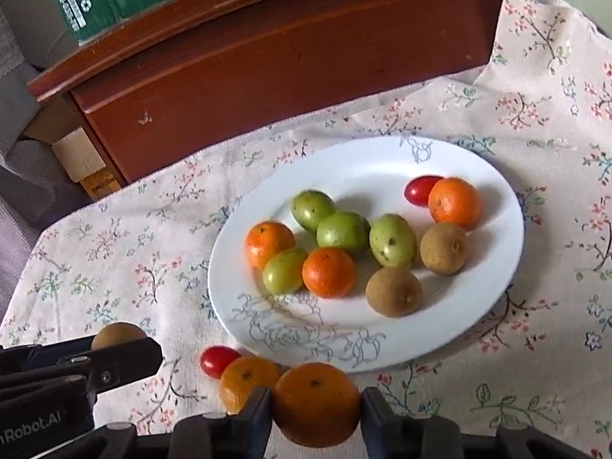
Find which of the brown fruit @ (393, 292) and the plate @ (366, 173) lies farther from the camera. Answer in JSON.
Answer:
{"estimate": "plate"}
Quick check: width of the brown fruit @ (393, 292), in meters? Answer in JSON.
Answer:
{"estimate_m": 0.030}
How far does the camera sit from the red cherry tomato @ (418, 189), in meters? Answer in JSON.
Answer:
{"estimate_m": 0.271}
